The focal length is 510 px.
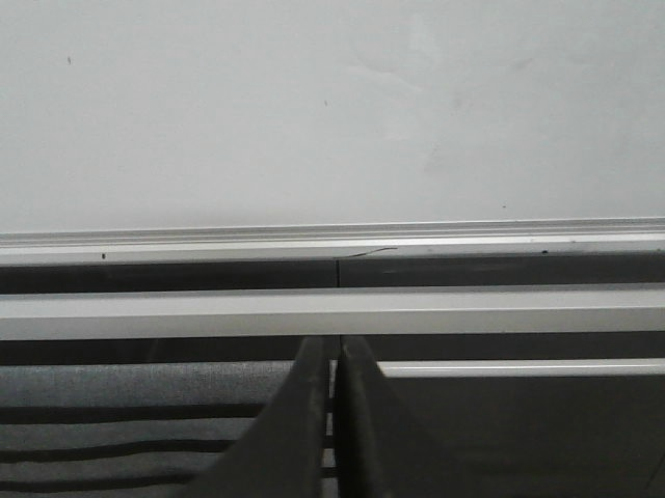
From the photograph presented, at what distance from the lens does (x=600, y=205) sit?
0.799 ft

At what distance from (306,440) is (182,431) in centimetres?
30.5

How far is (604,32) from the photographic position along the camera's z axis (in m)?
0.198

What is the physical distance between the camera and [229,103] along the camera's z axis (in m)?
0.218

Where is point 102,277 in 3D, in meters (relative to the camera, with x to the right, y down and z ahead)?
(-0.124, 0.026, 0.277)

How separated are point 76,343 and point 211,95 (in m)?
0.178

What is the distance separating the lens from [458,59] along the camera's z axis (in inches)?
8.07

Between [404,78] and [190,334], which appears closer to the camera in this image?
[404,78]

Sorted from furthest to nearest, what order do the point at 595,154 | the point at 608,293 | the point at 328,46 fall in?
the point at 608,293
the point at 595,154
the point at 328,46

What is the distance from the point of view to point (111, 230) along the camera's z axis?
10.15 inches

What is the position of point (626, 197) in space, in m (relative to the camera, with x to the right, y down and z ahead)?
(0.136, -0.014, 0.241)

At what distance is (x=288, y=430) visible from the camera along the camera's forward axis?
7.5 cm

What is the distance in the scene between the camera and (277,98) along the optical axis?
0.710 ft

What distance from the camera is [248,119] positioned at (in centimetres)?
22.2

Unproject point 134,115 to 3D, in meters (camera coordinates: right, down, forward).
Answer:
(-0.086, -0.049, 0.223)

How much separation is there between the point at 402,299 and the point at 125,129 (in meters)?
0.164

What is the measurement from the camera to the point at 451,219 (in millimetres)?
249

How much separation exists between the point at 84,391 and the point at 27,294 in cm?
7.4

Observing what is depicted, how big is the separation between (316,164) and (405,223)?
5.4 cm

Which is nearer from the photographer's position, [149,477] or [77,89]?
[77,89]

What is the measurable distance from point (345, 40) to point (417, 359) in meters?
0.202

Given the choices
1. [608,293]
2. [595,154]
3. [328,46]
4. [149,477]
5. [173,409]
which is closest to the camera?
[328,46]
